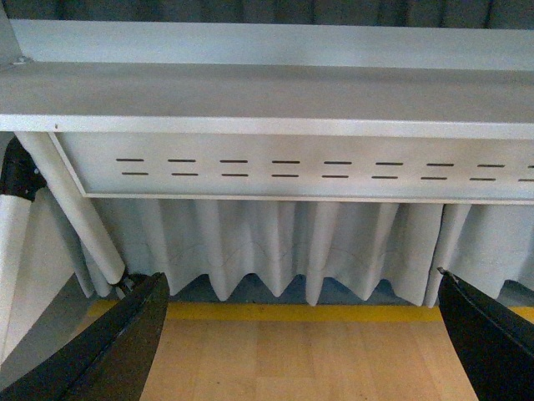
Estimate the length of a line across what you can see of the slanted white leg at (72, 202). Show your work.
Real span ≈ 4.0 cm
Edges: (63, 209), (85, 195)
Apparent span = √((85 − 63)² + (209 − 195)²) = 26 px
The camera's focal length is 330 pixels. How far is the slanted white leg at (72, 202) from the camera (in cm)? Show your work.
Distance = focal length × real span ÷ apparent span = 330 × 4.0 ÷ 26 = 50.8 cm
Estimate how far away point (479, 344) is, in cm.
8.0
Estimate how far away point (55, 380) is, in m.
0.061
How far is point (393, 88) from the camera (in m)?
0.458
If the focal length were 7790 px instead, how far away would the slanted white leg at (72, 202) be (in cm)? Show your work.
Distance = focal length × real span ÷ apparent span = 7790 × 4.0 ÷ 26 = 1198.5 cm
